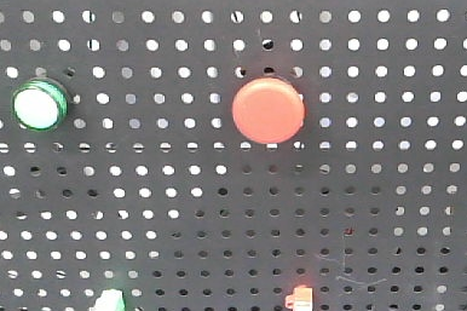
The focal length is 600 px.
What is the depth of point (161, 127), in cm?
34.7
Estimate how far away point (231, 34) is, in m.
0.323
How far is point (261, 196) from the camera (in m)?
0.370
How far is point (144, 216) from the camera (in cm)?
37.5
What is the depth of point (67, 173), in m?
0.363
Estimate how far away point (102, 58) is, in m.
0.329
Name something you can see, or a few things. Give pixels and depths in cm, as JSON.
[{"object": "green illuminated push button", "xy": [38, 105], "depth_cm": 32.9}, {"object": "black perforated pegboard panel", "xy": [223, 142], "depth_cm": 35.3}]
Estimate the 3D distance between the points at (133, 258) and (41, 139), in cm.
9.6
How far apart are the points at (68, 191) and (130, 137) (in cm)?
5.8
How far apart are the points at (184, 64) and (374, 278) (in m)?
0.189
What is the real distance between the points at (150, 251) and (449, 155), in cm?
20.0
